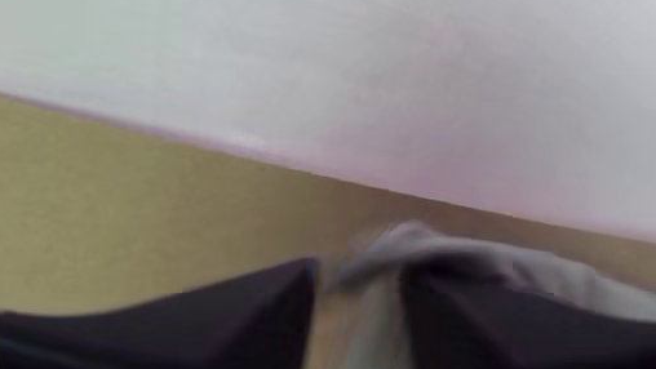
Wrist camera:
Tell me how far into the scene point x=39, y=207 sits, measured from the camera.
Approximately 17.9 centimetres.
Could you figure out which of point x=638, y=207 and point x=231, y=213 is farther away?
Point x=638, y=207.
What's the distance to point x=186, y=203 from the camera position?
Approximately 20.8 centimetres.
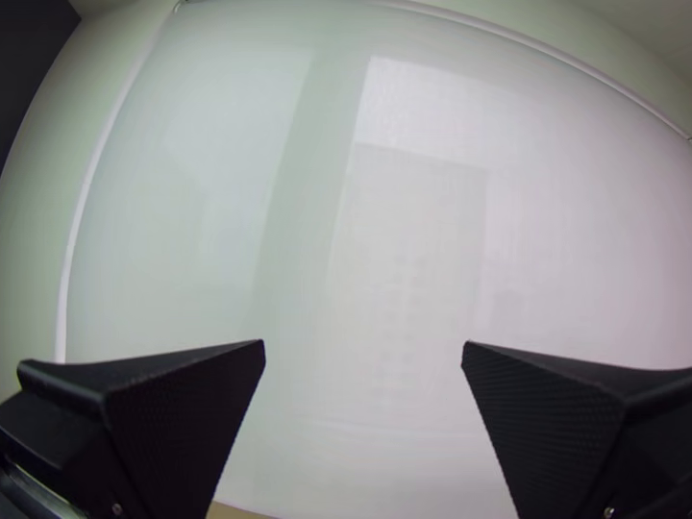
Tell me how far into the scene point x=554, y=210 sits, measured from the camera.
Approximately 57.9 centimetres.
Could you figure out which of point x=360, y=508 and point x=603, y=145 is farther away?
Point x=603, y=145.
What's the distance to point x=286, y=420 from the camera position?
Approximately 52.8 centimetres.
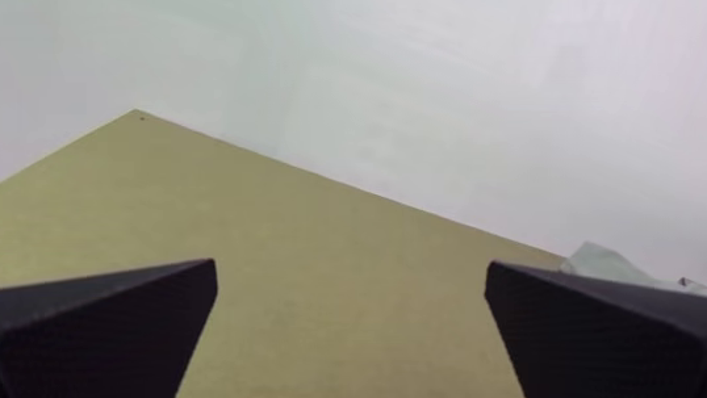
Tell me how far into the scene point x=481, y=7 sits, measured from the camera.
Approximately 50.5 centimetres.
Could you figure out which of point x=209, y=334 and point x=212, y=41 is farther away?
Point x=212, y=41.
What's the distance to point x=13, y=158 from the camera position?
Approximately 56.1 centimetres.
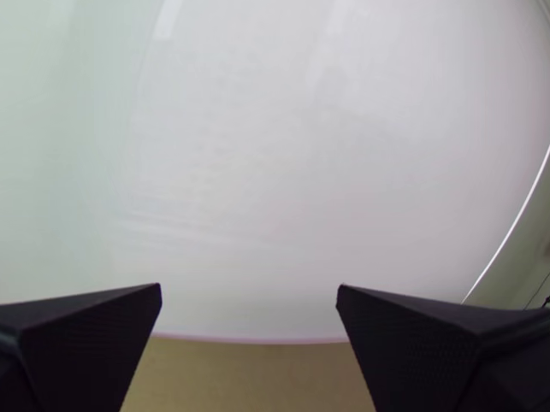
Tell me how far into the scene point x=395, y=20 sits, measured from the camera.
Approximately 37.1 centimetres.
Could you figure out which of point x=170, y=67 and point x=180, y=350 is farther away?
Point x=180, y=350.
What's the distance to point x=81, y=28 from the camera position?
Approximately 26.5 centimetres.
